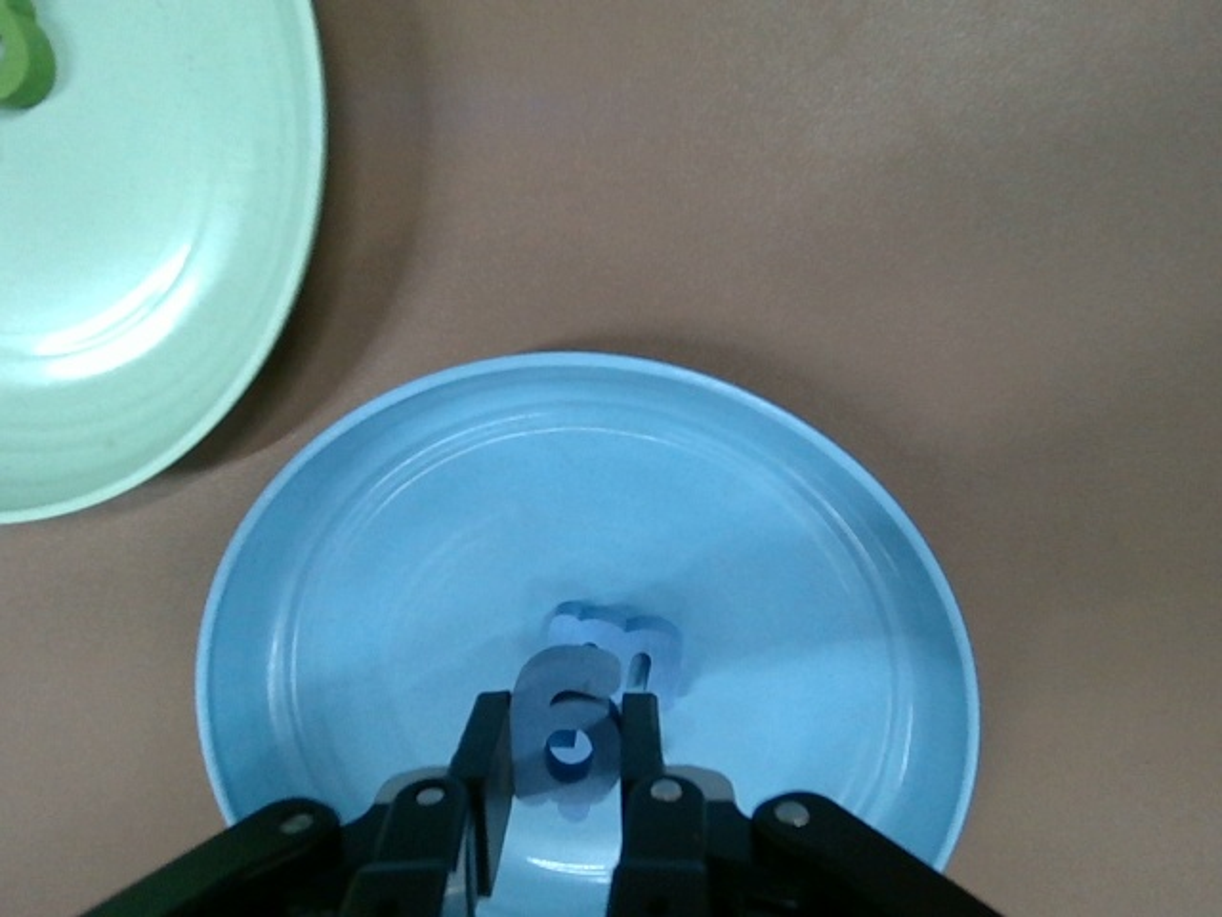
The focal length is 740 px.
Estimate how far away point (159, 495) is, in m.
0.21
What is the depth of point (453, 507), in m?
0.20
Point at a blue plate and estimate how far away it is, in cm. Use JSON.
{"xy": [396, 574], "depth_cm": 20.2}
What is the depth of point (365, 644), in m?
0.21
